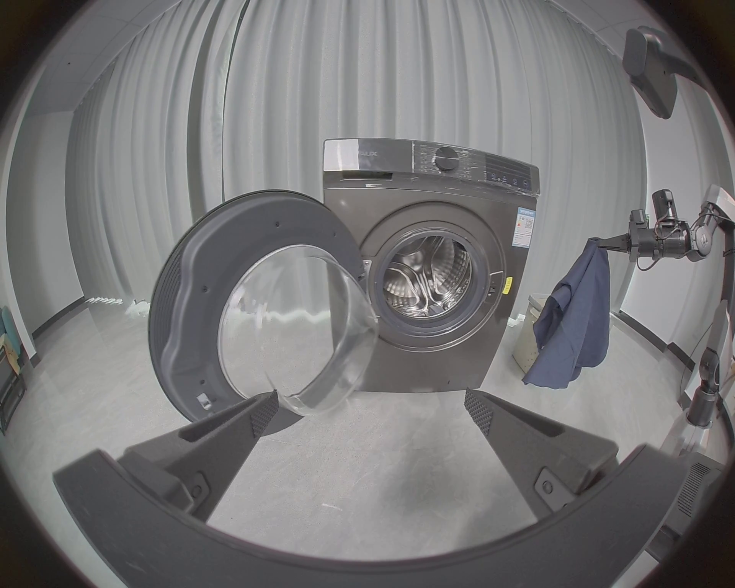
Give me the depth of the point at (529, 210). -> Its depth is about 440 mm.
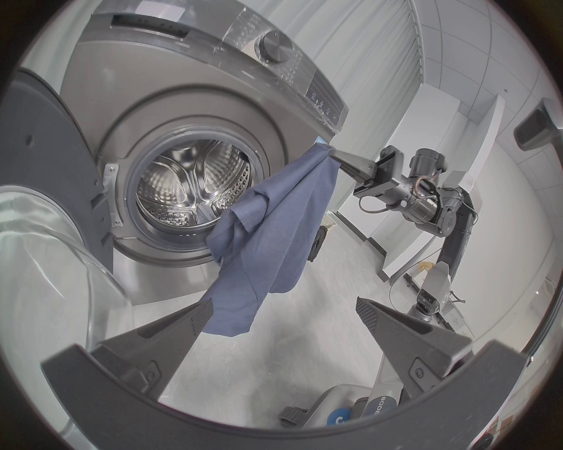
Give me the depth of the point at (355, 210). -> Its depth is about 2377 mm.
